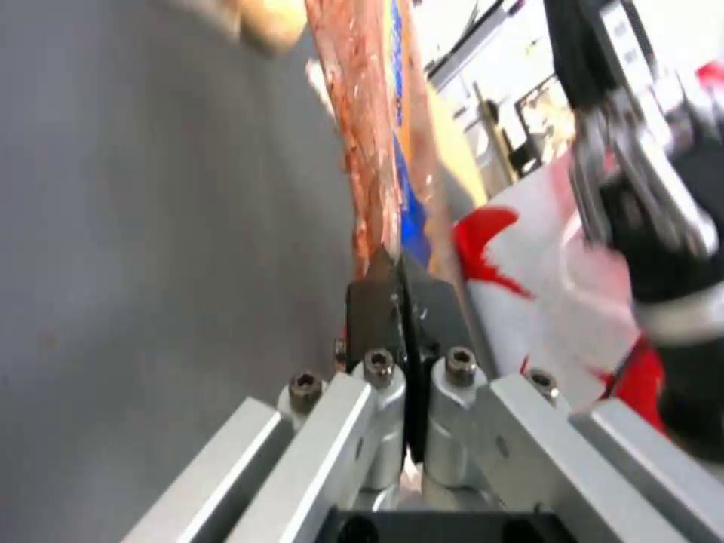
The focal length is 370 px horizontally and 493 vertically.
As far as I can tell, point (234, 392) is 158 mm from the camera.
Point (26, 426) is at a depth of 103 mm.
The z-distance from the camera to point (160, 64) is 192 mm.
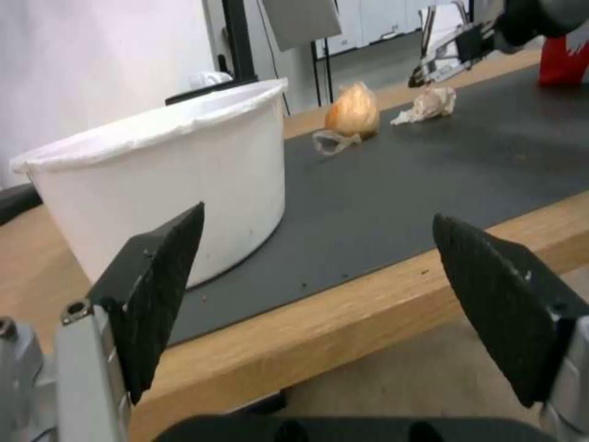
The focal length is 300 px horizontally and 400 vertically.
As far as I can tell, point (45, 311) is 254 mm from the camera.
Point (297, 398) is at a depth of 1111 mm.
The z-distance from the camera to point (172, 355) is 184 mm.
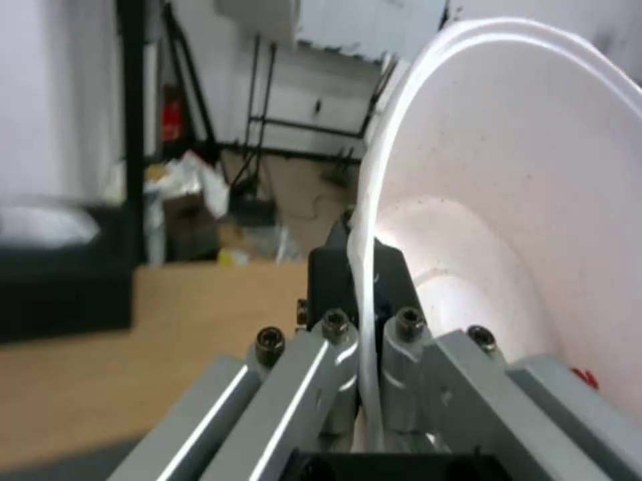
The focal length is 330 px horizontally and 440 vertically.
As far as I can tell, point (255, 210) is 2046 mm from the camera.
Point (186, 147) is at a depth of 2335 mm.
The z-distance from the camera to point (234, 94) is 2670 mm.
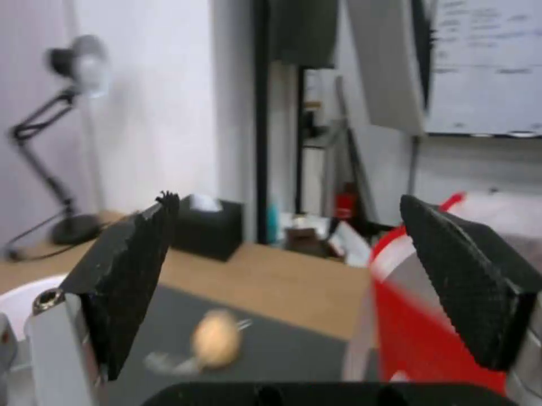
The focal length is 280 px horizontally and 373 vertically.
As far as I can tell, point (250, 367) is 488 mm from the camera.
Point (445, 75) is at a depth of 2302 mm.
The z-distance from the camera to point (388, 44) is 1471 mm.
